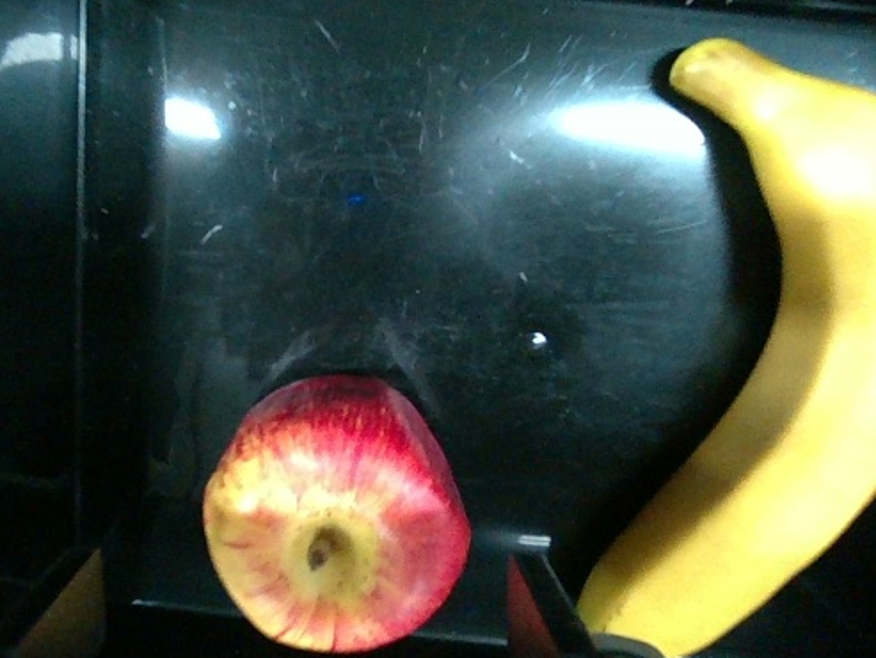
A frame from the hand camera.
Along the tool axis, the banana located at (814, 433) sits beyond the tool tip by 0.7 inches.
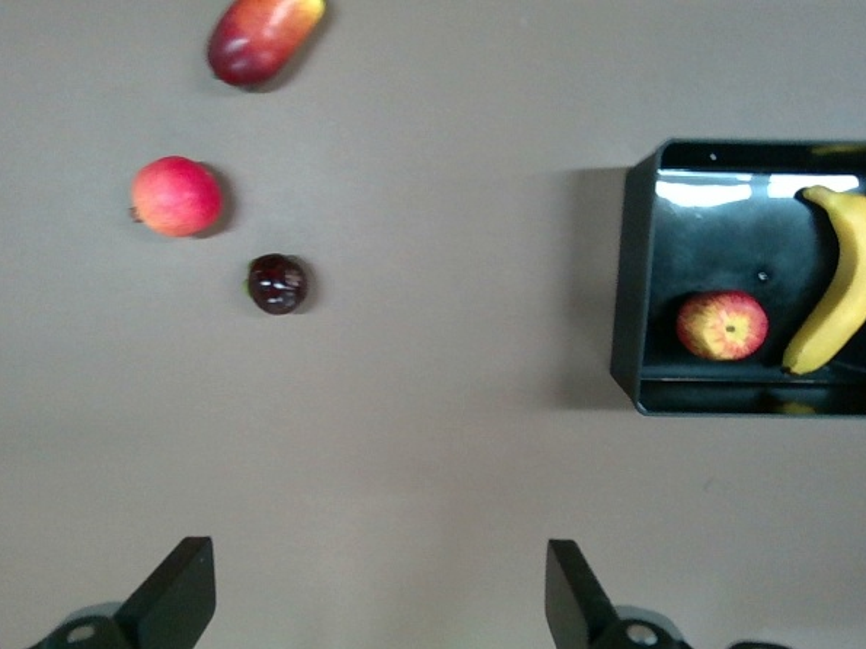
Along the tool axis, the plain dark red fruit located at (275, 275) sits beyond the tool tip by 15.6 inches.
